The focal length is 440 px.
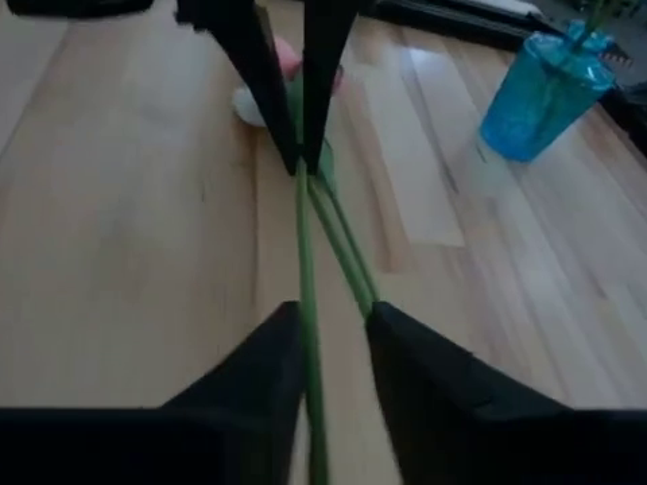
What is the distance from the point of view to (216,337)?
0.19 meters

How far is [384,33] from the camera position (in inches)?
17.87

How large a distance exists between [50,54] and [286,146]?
0.21 meters

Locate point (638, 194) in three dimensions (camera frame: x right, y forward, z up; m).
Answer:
(0.271, 0.392, 0.041)

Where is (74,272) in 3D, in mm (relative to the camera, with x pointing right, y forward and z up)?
(-114, 192, -14)

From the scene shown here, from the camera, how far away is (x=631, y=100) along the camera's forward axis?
18.45 inches

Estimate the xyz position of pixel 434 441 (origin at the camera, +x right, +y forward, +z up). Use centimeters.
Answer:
(1.7, 6.9, -3.1)

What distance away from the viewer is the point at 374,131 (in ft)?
1.10

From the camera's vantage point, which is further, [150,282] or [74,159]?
[74,159]

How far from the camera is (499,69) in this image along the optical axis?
0.48 meters

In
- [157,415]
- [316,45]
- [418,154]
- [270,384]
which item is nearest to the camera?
[157,415]

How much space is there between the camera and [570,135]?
1.404ft

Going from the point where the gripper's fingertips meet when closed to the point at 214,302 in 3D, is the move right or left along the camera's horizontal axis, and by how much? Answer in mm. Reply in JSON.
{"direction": "left", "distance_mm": 56}

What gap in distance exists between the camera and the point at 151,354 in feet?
0.59

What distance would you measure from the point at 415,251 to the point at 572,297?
4.19 inches

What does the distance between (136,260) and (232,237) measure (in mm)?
50

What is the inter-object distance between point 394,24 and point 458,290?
0.34 m

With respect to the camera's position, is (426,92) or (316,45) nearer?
(316,45)

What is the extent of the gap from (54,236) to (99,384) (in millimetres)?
78

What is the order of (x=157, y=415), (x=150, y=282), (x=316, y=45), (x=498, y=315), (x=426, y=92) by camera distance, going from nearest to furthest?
1. (x=157, y=415)
2. (x=316, y=45)
3. (x=150, y=282)
4. (x=498, y=315)
5. (x=426, y=92)

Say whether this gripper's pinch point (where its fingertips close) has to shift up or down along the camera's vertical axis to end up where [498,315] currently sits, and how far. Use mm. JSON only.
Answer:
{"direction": "down", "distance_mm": 23}

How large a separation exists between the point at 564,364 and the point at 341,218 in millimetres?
147

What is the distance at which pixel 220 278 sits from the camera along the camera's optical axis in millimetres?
214

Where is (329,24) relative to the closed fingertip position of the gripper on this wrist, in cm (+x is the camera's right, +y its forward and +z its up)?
(-0.2, 5.0, 9.9)

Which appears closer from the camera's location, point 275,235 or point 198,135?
point 275,235

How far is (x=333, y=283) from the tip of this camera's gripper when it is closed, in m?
0.12

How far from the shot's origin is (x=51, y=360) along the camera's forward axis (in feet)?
0.55
